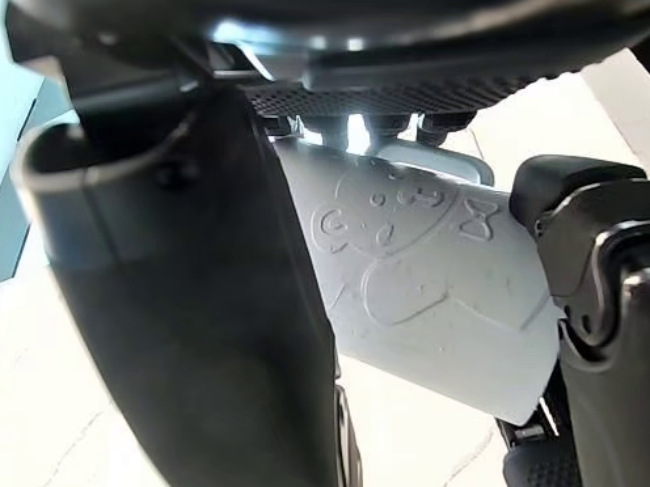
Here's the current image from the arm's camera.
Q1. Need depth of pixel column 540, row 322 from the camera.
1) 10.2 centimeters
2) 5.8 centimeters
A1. 1

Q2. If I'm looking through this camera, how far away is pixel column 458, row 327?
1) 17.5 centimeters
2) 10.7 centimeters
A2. 2

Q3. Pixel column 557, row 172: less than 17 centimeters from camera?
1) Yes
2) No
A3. 1

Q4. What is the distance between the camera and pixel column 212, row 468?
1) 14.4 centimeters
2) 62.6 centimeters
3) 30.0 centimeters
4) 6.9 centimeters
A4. 4

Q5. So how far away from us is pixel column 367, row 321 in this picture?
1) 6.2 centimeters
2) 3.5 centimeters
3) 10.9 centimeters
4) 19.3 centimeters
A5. 3

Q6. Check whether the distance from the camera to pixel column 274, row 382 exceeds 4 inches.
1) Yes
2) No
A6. 2

